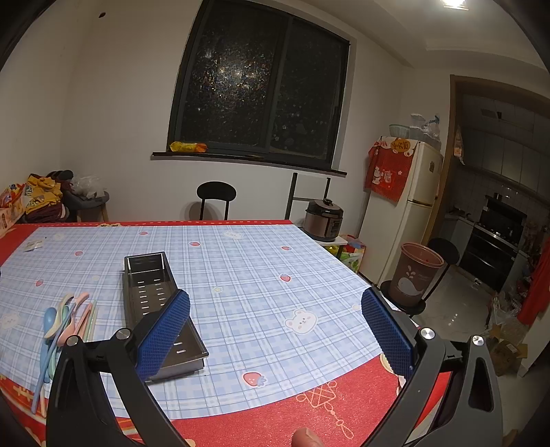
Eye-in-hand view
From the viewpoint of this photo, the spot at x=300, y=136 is 1689 millimetres away.
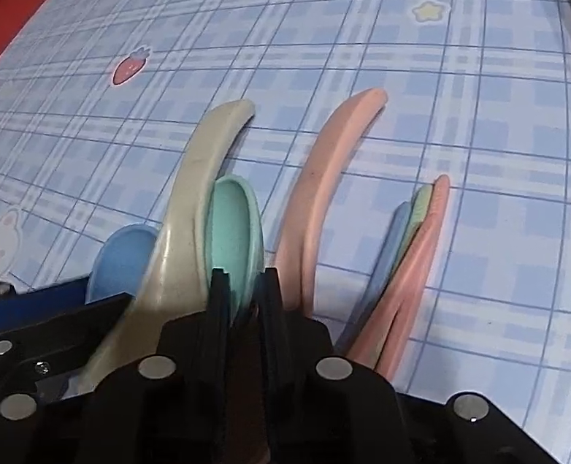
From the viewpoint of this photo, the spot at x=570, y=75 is 139 millimetres away.
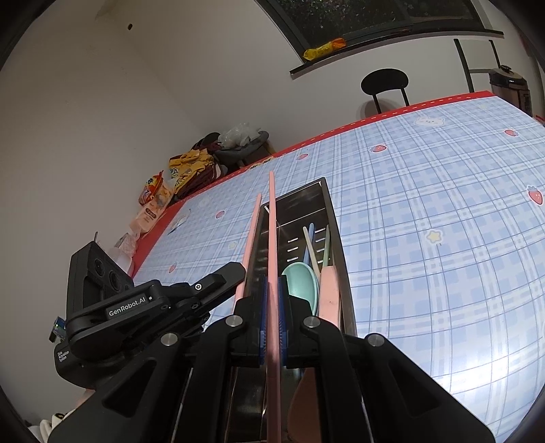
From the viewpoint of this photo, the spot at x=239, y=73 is 1008 millimetres away.
